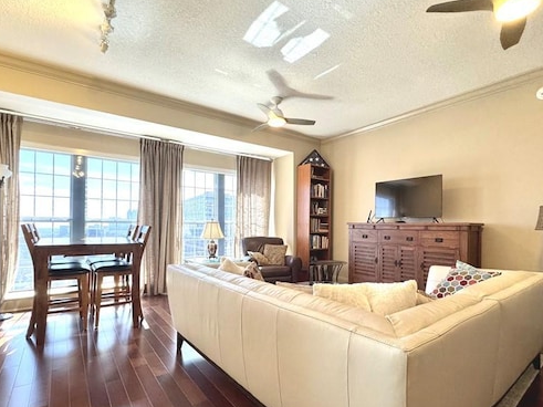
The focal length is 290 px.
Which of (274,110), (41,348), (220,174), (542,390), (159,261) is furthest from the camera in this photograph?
(220,174)

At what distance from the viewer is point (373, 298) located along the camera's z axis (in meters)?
1.46

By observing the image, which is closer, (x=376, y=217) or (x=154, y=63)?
(x=154, y=63)

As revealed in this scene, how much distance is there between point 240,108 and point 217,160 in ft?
4.29

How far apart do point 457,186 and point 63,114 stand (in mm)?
5133

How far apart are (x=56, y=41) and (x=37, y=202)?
7.32 ft

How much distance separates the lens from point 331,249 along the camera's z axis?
546cm

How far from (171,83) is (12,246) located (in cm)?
280

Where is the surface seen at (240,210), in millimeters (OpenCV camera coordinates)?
(-576, 156, 5514)

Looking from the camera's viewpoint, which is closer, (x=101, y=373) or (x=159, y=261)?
(x=101, y=373)

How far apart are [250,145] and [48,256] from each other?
126 inches

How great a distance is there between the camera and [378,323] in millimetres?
1014

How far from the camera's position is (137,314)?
313 cm

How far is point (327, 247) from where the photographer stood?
17.7ft

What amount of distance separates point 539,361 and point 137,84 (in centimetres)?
488

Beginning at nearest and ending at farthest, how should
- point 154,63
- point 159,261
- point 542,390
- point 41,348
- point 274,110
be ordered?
point 542,390 → point 41,348 → point 154,63 → point 274,110 → point 159,261

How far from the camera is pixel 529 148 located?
3.26 m

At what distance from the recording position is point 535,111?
324 cm

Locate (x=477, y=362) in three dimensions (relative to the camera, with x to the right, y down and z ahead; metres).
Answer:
(0.88, 0.68, 1.17)

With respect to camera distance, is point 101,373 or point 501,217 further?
point 501,217

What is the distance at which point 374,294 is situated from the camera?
1476 millimetres

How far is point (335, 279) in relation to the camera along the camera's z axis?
502cm

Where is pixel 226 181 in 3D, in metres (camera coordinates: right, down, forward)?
(-0.86, -0.39, 5.63)
